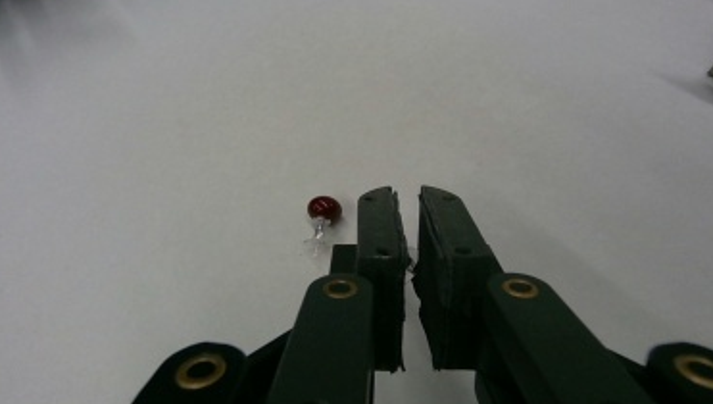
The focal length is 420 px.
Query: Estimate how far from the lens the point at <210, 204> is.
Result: 15.9 cm
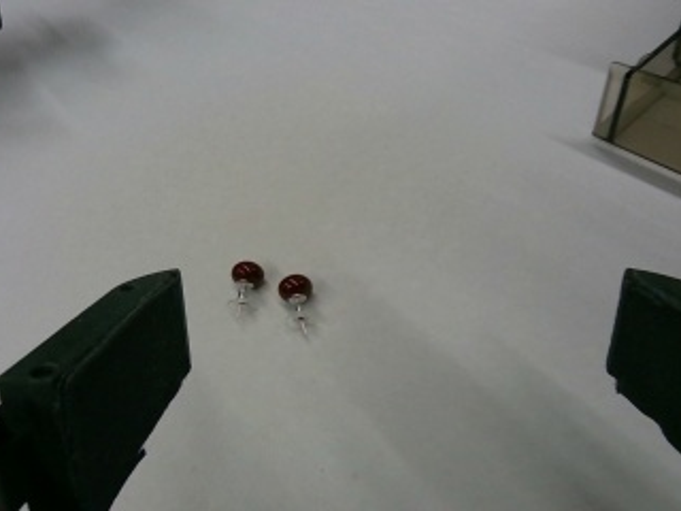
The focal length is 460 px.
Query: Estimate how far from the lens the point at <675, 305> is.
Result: 7.4 cm
